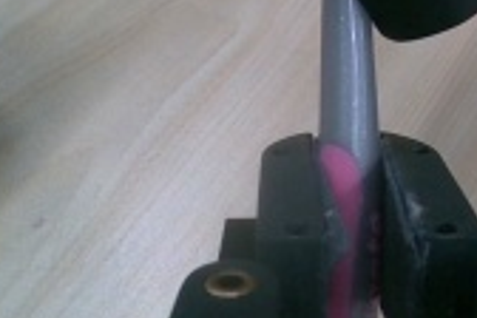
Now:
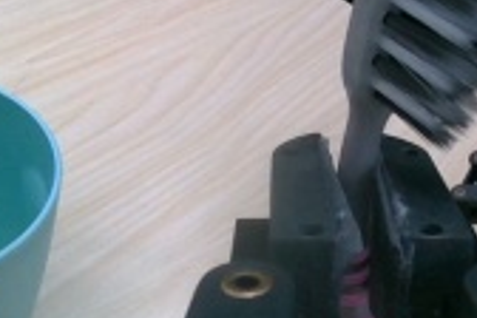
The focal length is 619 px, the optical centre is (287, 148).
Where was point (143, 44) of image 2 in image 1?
out of view
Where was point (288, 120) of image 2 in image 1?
out of view
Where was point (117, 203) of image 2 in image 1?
out of view
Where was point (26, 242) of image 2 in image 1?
out of view
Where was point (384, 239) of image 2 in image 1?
on the gripper
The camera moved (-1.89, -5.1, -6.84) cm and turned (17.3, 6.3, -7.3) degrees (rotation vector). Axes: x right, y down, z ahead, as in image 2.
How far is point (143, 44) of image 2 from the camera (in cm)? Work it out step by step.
In image 1: out of view, so can't triangulate
Depth ≈ 42.3 cm
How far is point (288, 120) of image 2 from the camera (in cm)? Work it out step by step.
In image 1: out of view, so can't triangulate
Depth ≈ 41.5 cm
